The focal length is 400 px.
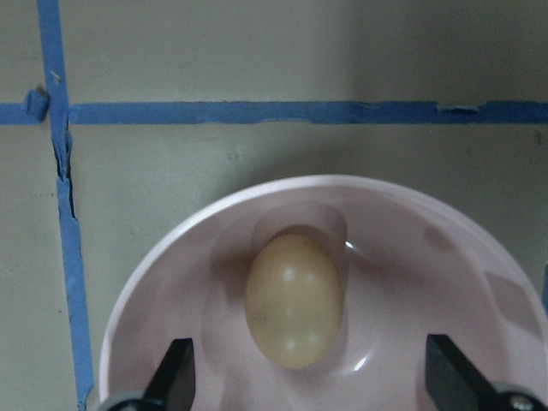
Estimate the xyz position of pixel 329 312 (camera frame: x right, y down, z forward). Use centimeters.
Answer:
(2.0, 4.1, 15.2)

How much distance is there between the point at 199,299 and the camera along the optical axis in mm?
170

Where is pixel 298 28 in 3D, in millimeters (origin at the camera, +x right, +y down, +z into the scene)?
(9, -72, 161)

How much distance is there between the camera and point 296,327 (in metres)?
0.149

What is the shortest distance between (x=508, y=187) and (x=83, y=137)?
18.7 cm

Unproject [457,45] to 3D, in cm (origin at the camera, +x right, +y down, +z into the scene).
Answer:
(7.4, -6.6, 16.2)

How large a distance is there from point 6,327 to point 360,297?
0.172 m

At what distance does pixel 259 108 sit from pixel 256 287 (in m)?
0.074

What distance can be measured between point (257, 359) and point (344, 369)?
0.132ft

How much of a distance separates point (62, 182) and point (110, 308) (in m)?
0.063

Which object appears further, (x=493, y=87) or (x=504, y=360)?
(x=493, y=87)

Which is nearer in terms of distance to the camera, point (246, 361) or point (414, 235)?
point (414, 235)

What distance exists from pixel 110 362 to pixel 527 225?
181 mm

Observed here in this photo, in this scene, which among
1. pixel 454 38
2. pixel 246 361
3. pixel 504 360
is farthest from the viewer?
pixel 246 361

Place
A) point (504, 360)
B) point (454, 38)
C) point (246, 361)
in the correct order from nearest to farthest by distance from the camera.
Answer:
point (504, 360) → point (454, 38) → point (246, 361)

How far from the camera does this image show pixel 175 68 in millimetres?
164

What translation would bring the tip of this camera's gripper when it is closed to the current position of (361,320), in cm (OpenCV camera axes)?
(2.6, -0.6, 2.0)

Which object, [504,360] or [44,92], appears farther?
[44,92]

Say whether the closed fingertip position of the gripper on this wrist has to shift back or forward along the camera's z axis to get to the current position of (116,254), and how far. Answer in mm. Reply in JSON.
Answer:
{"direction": "forward", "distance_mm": 22}

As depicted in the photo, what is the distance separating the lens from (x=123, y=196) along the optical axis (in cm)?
17.6

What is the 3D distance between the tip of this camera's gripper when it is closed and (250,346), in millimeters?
35

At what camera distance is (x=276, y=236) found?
0.166 m

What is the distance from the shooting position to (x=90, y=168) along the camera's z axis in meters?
0.174

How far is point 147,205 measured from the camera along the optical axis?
17.6 centimetres

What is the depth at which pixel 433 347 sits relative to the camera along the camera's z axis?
0.139 metres

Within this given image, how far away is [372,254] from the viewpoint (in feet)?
0.569

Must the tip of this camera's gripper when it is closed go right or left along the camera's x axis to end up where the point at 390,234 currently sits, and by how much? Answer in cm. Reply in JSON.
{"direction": "right", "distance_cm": 3.5}
